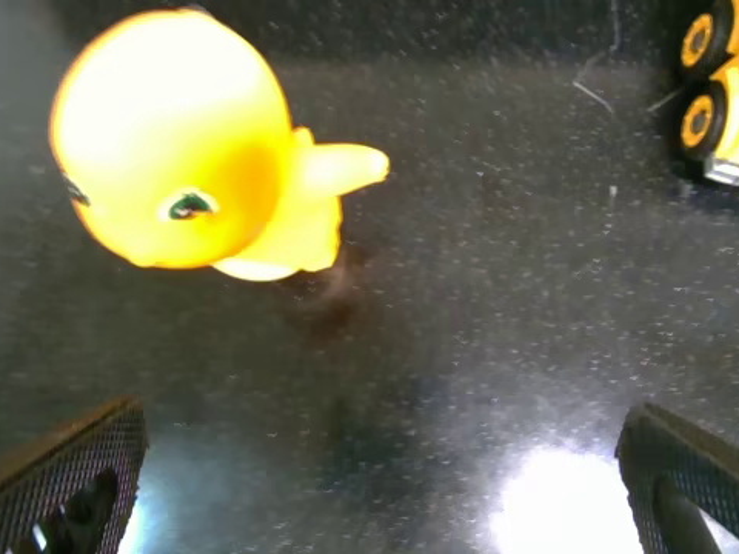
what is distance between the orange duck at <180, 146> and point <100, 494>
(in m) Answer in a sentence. Taking depth into account, the orange duck at <180, 146> and point <100, 494> are 0.091 meters apart.
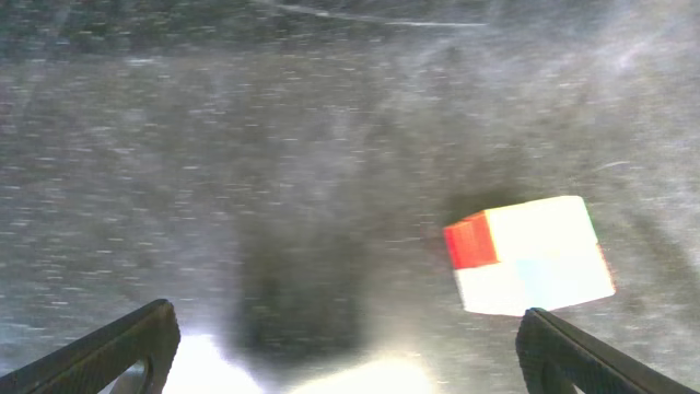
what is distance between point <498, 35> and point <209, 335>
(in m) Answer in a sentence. Taking depth into account, point <498, 35> and point <209, 335> are 0.270 meters apart.
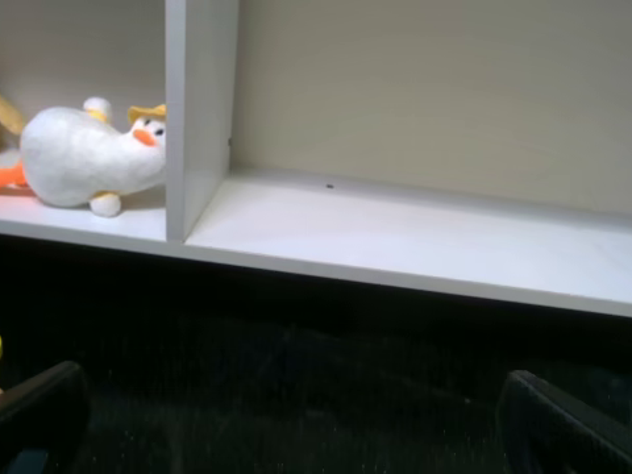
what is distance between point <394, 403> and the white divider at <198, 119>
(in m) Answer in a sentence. Taking depth into account, point <394, 403> and the white divider at <198, 119> are 0.250 meters apart.
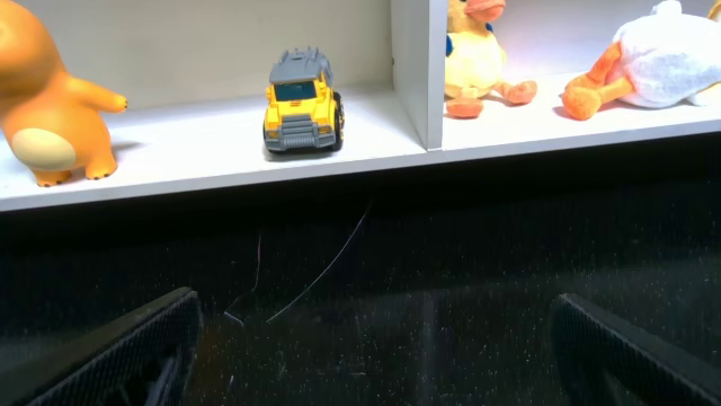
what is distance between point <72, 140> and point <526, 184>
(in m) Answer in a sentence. Taking depth into account, point <72, 140> and point <526, 184> are 0.446 meters apart.
